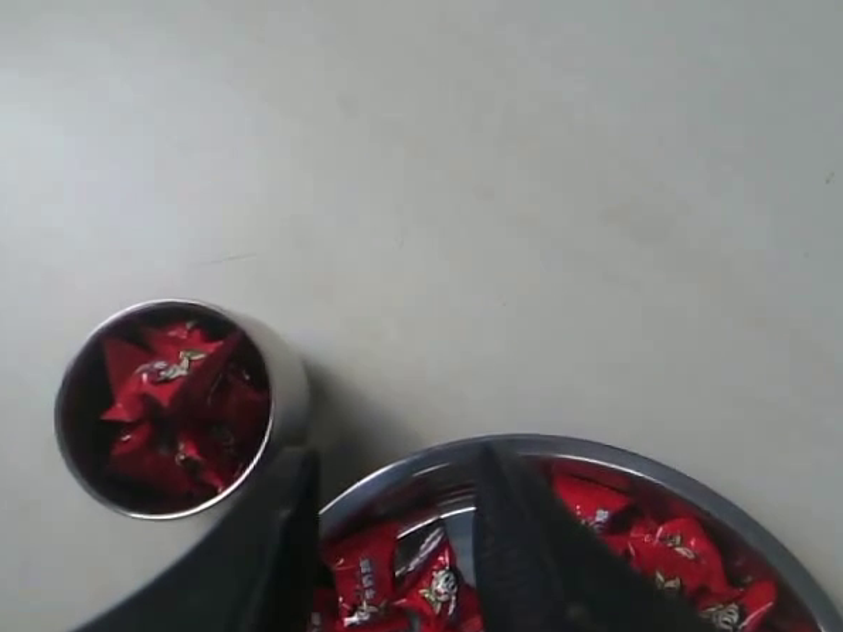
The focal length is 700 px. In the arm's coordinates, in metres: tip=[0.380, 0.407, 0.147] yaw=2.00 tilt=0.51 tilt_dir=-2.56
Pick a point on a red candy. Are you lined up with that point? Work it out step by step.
Red candy: pixel (591, 502)
Going straight down, the gripper lands at: (423, 453)
Error right in the picture ≈ 0.061 m
Error up in the picture ≈ -0.018 m
Picture right, in the arm's axes = (cos(yaw), sin(yaw)) = (cos(2.00), sin(2.00)) = (-0.416, 0.909)
Picture up, in the arm's axes = (-sin(yaw), cos(yaw)) = (-0.909, -0.416)
Move = error right × picture right + error up × picture up = 0.061 × (-0.416, 0.909) + (-0.018) × (-0.909, -0.416) = (-0.009, 0.063) m
Goal = tip + move = (0.380, 0.407) + (-0.009, 0.063) = (0.371, 0.470) m
Distance to move = √((-0.009)² + 0.063²) = 0.064 m
Lined up (within 0.02 m)? 0.064 ≥ 0.02, so no
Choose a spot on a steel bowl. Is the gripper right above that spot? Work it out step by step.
Steel bowl: pixel (421, 489)
Going straight down, the gripper lands at: (423, 453)
Error right in the picture ≈ -0.001 m
Error up in the picture ≈ -0.014 m
Picture right, in the arm's axes = (cos(yaw), sin(yaw)) = (cos(2.00), sin(2.00)) = (-0.416, 0.909)
Picture up, in the arm's axes = (-sin(yaw), cos(yaw)) = (-0.909, -0.416)
Move = error right × picture right + error up × picture up = -0.001 × (-0.416, 0.909) + (-0.014) × (-0.909, -0.416) = (0.013, 0.005) m
Goal = tip + move = (0.380, 0.407) + (0.013, 0.005) = (0.393, 0.412) m
Distance to move = √(0.013² + 0.005²) = 0.014 m
Lined up (within 0.02 m)? 0.014 < 0.02, so yes
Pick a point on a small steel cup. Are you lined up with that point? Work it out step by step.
Small steel cup: pixel (84, 396)
Going straight down, the gripper lands at: (423, 453)
Error right in the picture ≈ -0.102 m
Error up in the picture ≈ 0.018 m
Picture right, in the arm's axes = (cos(yaw), sin(yaw)) = (cos(2.00), sin(2.00)) = (-0.416, 0.909)
Picture up, in the arm's axes = (-sin(yaw), cos(yaw)) = (-0.909, -0.416)
Move = error right × picture right + error up × picture up = -0.102 × (-0.416, 0.909) + 0.018 × (-0.909, -0.416) = (0.026, -0.100) m
Goal = tip + move = (0.380, 0.407) + (0.026, -0.100) = (0.406, 0.307) m
Distance to move = √(0.026² + (-0.100)²) = 0.103 m
Lined up (within 0.02 m)? 0.103 ≥ 0.02, so no
